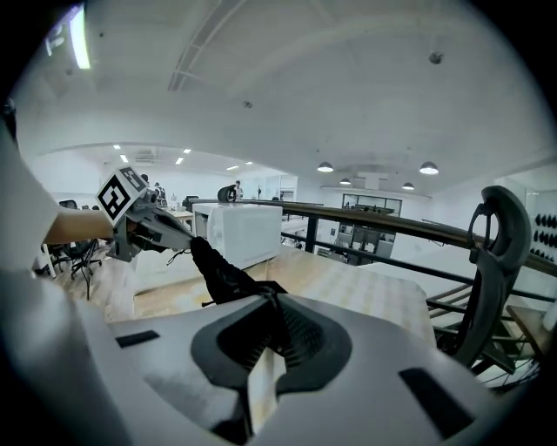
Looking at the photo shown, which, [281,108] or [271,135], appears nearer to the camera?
[281,108]

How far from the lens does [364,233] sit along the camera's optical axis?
5.970 m

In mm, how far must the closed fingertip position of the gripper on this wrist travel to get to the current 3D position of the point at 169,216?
269

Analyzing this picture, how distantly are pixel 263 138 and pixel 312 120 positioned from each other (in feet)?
4.490

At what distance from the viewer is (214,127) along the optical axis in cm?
233.3

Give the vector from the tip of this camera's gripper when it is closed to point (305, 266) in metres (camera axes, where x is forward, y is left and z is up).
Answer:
(0.477, -0.134, -0.121)

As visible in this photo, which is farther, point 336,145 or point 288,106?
point 336,145

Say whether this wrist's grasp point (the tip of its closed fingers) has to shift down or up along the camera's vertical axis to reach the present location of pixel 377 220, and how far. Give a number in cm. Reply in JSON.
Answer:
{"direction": "up", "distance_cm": 9.1}

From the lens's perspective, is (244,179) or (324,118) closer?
(324,118)

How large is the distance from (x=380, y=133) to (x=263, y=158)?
353.5cm

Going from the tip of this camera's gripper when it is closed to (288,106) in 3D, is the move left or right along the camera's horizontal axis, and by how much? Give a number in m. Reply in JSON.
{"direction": "right", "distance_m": 0.233}

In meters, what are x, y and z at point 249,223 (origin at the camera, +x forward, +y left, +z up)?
(0.483, 0.108, 0.017)

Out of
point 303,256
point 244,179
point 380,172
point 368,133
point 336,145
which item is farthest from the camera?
point 244,179

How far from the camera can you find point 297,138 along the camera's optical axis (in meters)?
3.440

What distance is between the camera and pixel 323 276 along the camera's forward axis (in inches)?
19.76

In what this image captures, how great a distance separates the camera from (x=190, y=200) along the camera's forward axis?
2.507 m

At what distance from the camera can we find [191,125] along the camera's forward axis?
6.608 ft

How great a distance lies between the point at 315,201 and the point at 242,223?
6775mm

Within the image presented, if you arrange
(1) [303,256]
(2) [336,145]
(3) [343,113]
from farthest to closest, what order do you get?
1. (2) [336,145]
2. (3) [343,113]
3. (1) [303,256]

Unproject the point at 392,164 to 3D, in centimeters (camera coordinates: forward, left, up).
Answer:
(368.2, -427.6, 238.8)

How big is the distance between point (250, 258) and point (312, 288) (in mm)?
264

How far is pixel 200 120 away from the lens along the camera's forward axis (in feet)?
6.669

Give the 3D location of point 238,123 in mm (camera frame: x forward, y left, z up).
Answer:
(2464, 921, 2401)

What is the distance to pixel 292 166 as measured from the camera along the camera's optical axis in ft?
15.818

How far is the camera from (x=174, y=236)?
191mm

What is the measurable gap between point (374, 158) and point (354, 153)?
2.738 feet

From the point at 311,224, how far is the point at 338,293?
0.518 metres
